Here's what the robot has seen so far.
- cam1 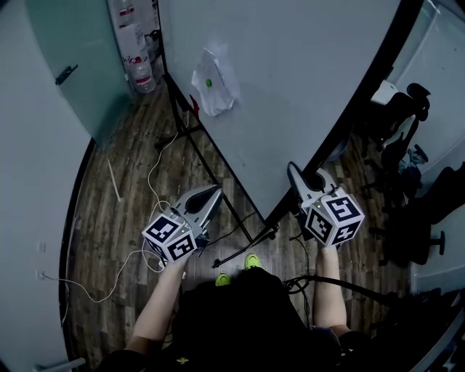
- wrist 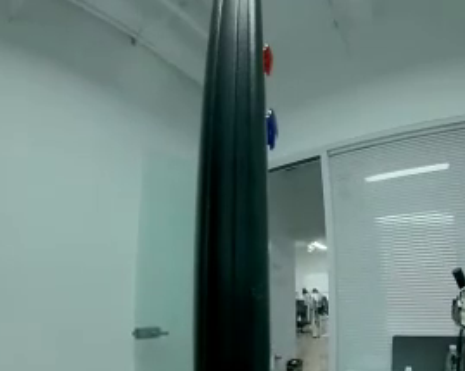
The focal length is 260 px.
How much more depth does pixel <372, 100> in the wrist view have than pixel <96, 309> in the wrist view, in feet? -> 1.6
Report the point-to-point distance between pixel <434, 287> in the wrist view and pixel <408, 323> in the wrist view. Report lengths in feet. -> 0.9
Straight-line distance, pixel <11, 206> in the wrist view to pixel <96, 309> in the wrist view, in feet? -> 2.5
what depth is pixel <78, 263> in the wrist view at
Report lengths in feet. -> 4.6
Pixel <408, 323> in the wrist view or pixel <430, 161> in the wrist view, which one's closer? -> pixel <408, 323> in the wrist view
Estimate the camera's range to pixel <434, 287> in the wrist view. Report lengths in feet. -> 4.0
